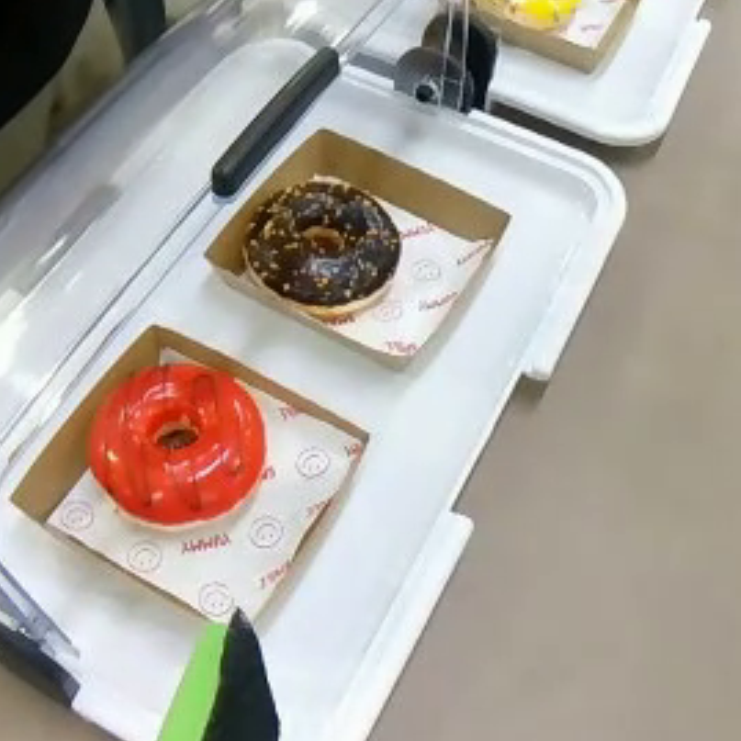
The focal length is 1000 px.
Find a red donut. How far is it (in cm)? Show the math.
Position in the image: (177, 442)
Opposite edges: (95, 472), (260, 417)
Apparent size = √((260 − 95)² + (472 − 417)²) = 174 px
Physical size ≈ 9.1 cm
Depth = focal length × physical size / apparent size = 1000 × 9.1 / 174 = 52.3 cm
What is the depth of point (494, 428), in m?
0.565
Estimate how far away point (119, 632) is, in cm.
45.8
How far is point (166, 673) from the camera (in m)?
0.449
